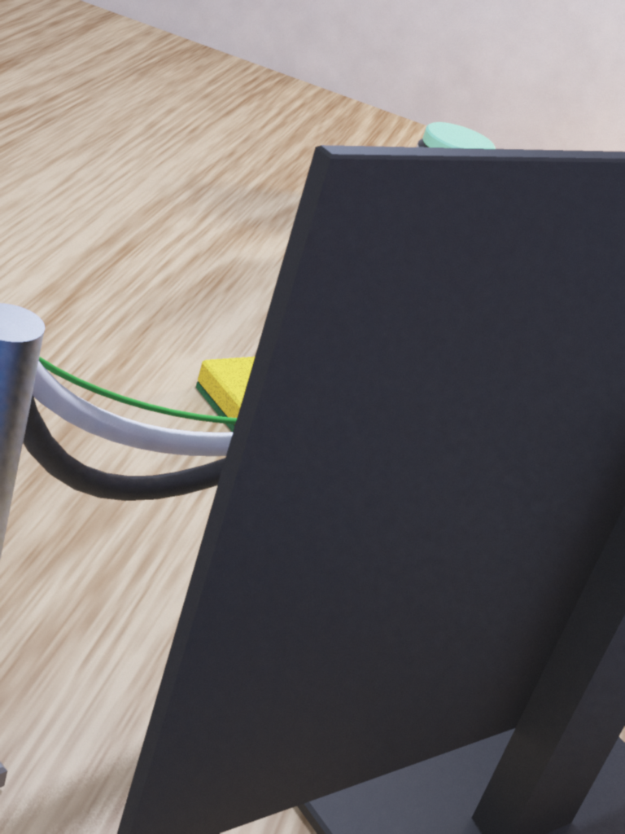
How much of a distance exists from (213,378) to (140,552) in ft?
0.660

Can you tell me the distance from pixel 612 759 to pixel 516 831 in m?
0.117

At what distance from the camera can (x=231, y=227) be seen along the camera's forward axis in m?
1.293

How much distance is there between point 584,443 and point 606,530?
7.3cm

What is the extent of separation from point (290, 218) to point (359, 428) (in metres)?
0.922

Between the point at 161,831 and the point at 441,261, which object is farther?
the point at 161,831

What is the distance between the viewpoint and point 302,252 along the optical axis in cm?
39.1

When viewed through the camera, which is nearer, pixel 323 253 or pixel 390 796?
pixel 323 253

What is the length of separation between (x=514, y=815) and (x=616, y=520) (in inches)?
6.99

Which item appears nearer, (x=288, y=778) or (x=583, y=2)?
(x=288, y=778)

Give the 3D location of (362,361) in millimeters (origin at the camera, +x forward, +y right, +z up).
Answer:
(436, 17, 19)

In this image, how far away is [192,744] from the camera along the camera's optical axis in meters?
0.512

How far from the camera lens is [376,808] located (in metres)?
0.690

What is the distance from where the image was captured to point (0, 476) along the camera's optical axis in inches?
21.30

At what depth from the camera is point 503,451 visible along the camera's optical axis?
51.6 centimetres

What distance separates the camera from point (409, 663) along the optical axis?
57.1 cm

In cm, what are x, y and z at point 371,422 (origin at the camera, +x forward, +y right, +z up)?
(45.8, 2.1, -0.2)

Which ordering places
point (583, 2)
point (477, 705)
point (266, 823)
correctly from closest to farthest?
point (477, 705) < point (266, 823) < point (583, 2)

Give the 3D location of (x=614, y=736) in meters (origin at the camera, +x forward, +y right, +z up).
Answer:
(0.683, 0.158, -0.167)

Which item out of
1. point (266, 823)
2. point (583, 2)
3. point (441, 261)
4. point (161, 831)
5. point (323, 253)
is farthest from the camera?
point (583, 2)

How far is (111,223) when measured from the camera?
1.226 metres

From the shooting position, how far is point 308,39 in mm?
1737

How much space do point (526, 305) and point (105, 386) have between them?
566 millimetres
